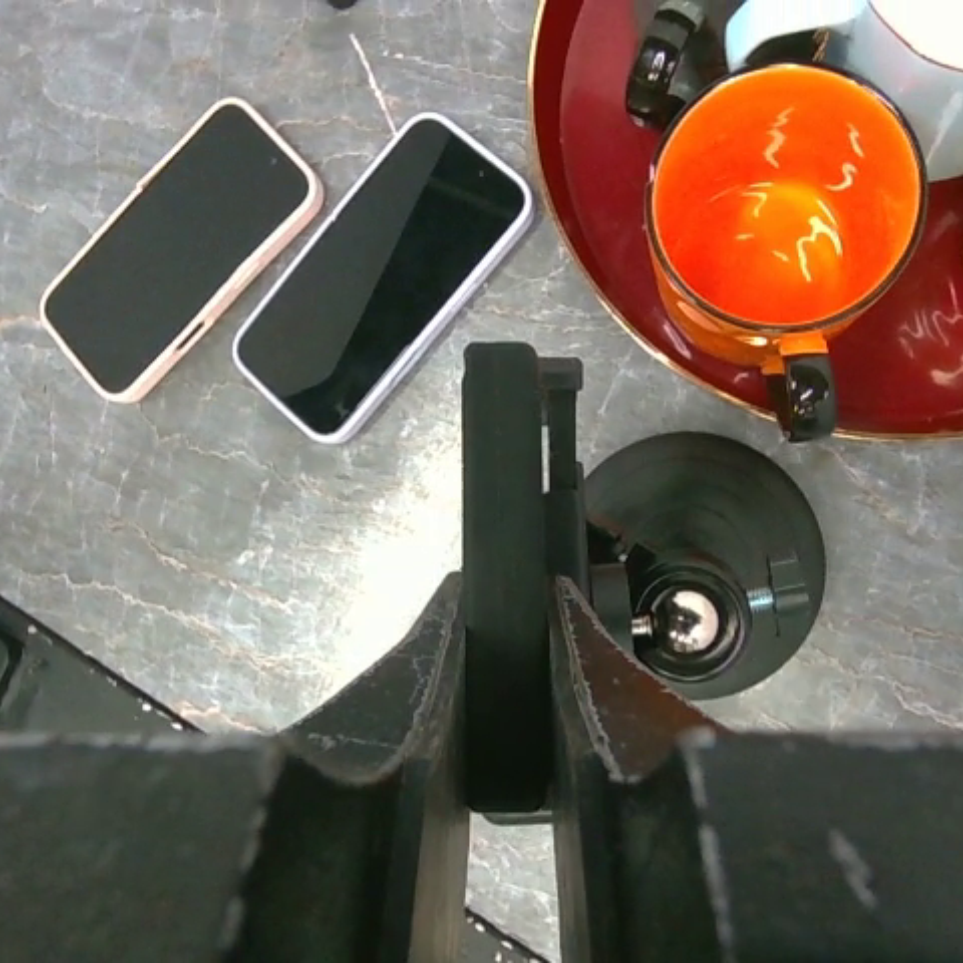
depth check: the phone @ [229, 195] vs the orange cup, which is farther
Tell me briefly.
=> The phone, it's more distant.
How distant is the phone @ [229, 195] from the red tray @ [923, 366]? (Unit: mm) Roughly is fine. Tell me briefly.
=> approx 321 millimeters
What does the phone @ [229, 195] measure lengthwise? (Unit: mm) Roughly is fine. Tell me briefly.
=> About 150 millimeters, I think.
